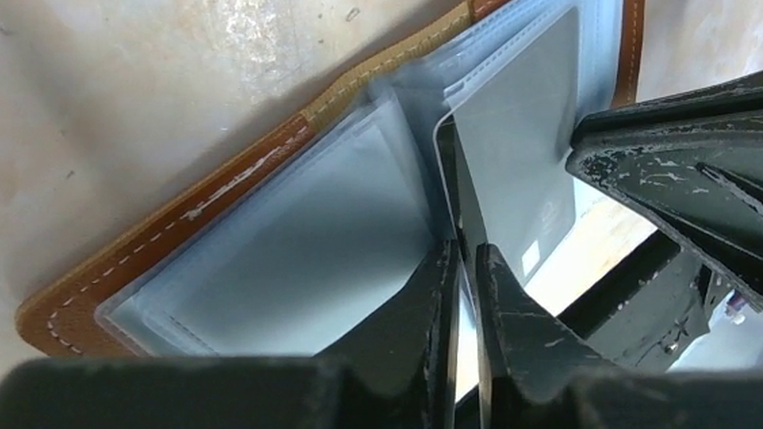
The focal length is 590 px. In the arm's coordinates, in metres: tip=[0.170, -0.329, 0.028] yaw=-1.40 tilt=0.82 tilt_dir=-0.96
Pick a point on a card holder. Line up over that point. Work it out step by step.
Card holder: pixel (69, 318)
Spot straight below the gripper: (454, 252)
Error right in the picture ≈ -0.080 m
Error up in the picture ≈ 0.023 m, after correcting for the viewing angle (in raw pixels, the point is below the landing spot)
Picture right, in the arm's axes = (cos(yaw), sin(yaw)) = (cos(-1.40), sin(-1.40)) = (0.170, -0.985)
Picture up, in the arm's axes = (-sin(yaw), cos(yaw)) = (0.985, 0.170)
Move = error right · picture right + error up · picture up = -0.080 · (0.170, -0.985) + 0.023 · (0.985, 0.170) = (0.009, 0.083) m
Goal = tip + move = (0.170, -0.329) + (0.009, 0.083) = (0.179, -0.246) m
Length of the move = √(0.009² + 0.083²) = 0.083 m
Lined up to begin with (within 0.02 m)? 0.083 ≥ 0.02, so no
